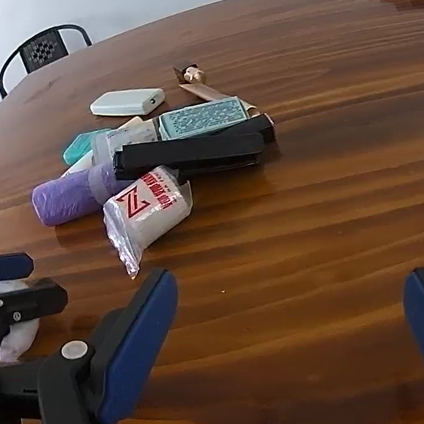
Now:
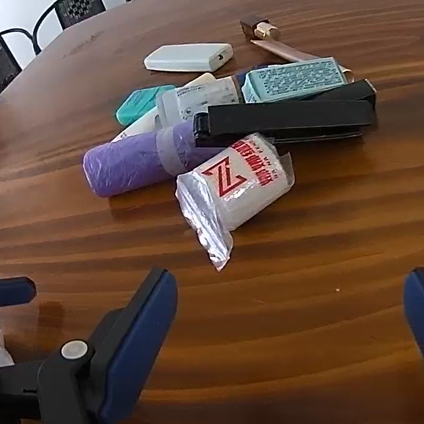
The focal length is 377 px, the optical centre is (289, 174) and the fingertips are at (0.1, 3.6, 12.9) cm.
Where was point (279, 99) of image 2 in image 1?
[186, 136]
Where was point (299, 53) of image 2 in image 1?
[216, 93]
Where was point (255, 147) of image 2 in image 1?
[158, 177]
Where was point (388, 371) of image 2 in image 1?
[260, 356]
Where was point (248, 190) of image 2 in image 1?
[152, 213]
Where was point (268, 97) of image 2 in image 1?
[177, 135]
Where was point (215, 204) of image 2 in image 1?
[125, 225]
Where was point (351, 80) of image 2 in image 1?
[252, 115]
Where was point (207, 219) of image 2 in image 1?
[123, 239]
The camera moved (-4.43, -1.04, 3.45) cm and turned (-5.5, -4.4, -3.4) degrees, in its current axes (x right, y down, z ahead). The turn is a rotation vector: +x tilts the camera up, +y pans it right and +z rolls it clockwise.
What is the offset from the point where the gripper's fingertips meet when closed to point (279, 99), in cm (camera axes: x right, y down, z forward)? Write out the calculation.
In image 1: (186, 136)
Lens distortion: small
Corrected for the turn = (186, 136) rotated by (5.5, 4.4, 3.4) degrees = (219, 95)
Disparity in x = 219 − 279 = -60 px
Pixels from centre = 219 − 289 = -70 px
Depth = (focal length × move right − pixels from centre × move ahead) ÷ disparity = (377 × (-4.43) − (-70) × 3.45) ÷ (-60) = (-1670.11 − (-241.5)) ÷ (-60) = -1428.61 ÷ (-60) = 23.8 cm
Right of the camera ≈ -0.6 cm
Down from the camera ≈ -4.9 cm
From the fingertips = (right, down, depth) − fingertips = (-0.6, -4.9, 23.8) − (0.1, 3.6, 12.9) = (-0.7, -8.5, 10.9) cm
Between the fingers? no
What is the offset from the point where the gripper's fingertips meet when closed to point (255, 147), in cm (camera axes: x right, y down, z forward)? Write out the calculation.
In image 1: (158, 177)
Lens distortion: too large to triangulate
Depth by eye ≈ 18.9 cm
Right of the camera = (x − centre x) × depth ÷ focal length = (255 − 289) × 18.9 ÷ 377 = -1.7 cm
Down from the camera = (y − centre y) × depth ÷ focal length = (147 − 174) × 18.9 ÷ 377 = -1.4 cm
From the fingertips = (right, down, depth) − fingertips = (-1.7, -1.4, 18.9) − (0.1, 3.6, 12.9) = (-1.8, -5.0, 6.0) cm
Between the fingers? no
